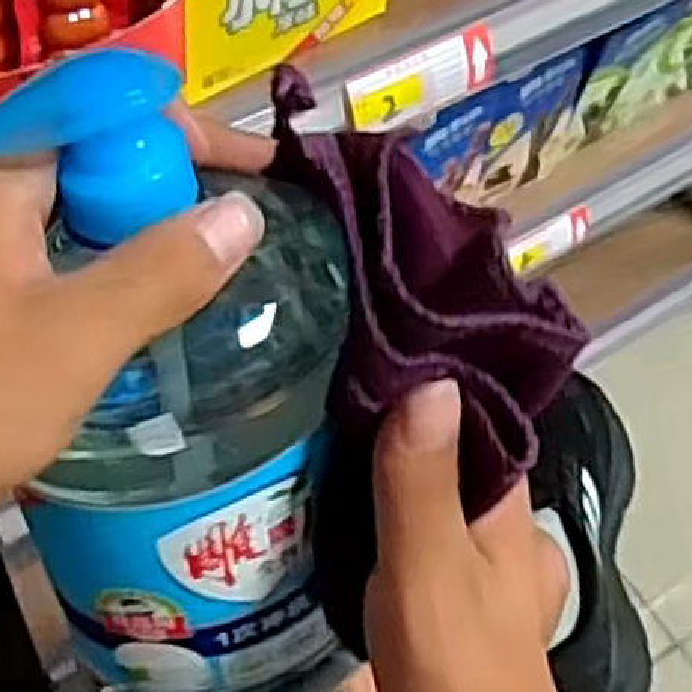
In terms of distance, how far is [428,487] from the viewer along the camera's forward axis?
302 millimetres

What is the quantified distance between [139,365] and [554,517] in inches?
21.63

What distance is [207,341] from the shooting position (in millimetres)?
341

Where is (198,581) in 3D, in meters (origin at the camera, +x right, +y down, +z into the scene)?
(-0.044, 0.069, 0.340)

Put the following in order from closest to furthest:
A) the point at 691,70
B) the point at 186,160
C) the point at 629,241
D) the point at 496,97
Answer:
1. the point at 186,160
2. the point at 496,97
3. the point at 691,70
4. the point at 629,241

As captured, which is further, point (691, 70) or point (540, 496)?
point (691, 70)

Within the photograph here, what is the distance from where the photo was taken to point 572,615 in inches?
31.65

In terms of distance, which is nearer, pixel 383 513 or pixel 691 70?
pixel 383 513

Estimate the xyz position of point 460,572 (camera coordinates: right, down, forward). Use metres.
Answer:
(0.030, 0.059, 0.311)

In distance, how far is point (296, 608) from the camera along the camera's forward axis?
36.8 cm

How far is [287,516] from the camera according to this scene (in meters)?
0.337

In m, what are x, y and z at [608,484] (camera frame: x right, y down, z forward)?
(0.201, 0.105, 0.916)

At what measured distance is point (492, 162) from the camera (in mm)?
853

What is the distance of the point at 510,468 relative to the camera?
11.79 inches

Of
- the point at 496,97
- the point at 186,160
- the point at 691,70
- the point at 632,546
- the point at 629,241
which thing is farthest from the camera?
the point at 632,546

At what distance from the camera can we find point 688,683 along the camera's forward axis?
118.6 centimetres

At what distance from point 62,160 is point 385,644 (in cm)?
15.7

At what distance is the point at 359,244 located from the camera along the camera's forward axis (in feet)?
0.970

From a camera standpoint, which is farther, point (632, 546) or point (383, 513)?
point (632, 546)

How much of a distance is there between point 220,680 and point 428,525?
11.2 centimetres

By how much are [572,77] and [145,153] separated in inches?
23.99

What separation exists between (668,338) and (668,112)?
548 millimetres
